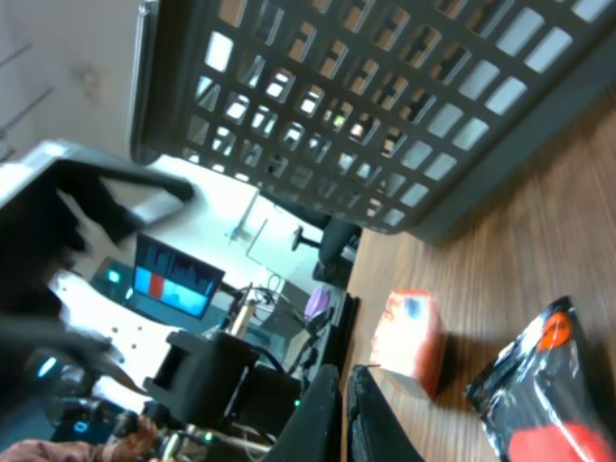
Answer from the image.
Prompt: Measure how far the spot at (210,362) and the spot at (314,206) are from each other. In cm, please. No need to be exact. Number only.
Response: 18

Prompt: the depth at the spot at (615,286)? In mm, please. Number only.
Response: 185

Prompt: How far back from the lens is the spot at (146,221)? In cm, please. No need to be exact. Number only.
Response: 26

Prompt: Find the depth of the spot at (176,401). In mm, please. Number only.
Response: 397

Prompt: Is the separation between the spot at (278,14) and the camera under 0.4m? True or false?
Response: True

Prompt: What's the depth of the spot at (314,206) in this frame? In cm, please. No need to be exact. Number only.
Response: 38

